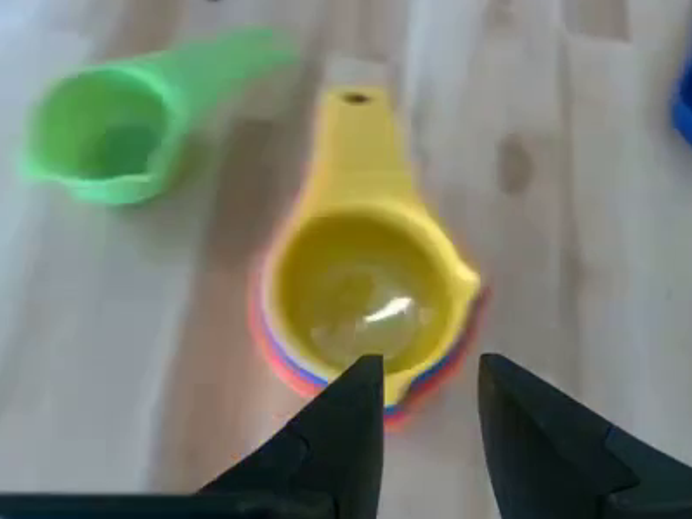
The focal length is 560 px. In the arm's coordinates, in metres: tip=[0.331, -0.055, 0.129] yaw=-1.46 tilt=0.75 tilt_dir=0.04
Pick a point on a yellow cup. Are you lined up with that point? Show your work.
Yellow cup: at (370, 290)
Spot straight below the gripper: (389, 459)
Gap right in the picture ≈ -0.011 m
Gap up in the picture ≈ 0.059 m
Picture right, in the arm's axes = (cos(yaw), sin(yaw)) = (cos(-1.46), sin(-1.46)) = (0.111, -0.994)
Picture up, in the arm's axes = (-sin(yaw), cos(yaw)) = (0.994, 0.111)
Move = gap right × picture right + gap up × picture up = -0.011 × (0.111, -0.994) + 0.059 × (0.994, 0.111) = (0.057, 0.017) m
New position = tip + move = (0.331, -0.055) + (0.057, 0.017) = (0.388, -0.038) m
Distance to move = √(0.057² + 0.017²) = 0.059 m
Lined up (within 0.02 m)? 0.059 ≥ 0.02, so no
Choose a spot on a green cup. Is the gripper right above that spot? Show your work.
Green cup: at (118, 113)
Spot straight below the gripper: (389, 459)
Gap right in the picture ≈ -0.132 m
Gap up in the picture ≈ 0.157 m
Picture right, in the arm's axes = (cos(yaw), sin(yaw)) = (cos(-1.46), sin(-1.46)) = (0.111, -0.994)
Picture up, in the arm's axes = (-sin(yaw), cos(yaw)) = (0.994, 0.111)
Move = gap right × picture right + gap up × picture up = -0.132 × (0.111, -0.994) + 0.157 × (0.994, 0.111) = (0.141, 0.149) m
New position = tip + move = (0.331, -0.055) + (0.141, 0.149) = (0.472, 0.094) m
Distance to move = √(0.141² + 0.149²) = 0.205 m
Lined up (within 0.02 m)? 0.205 ≥ 0.02, so no
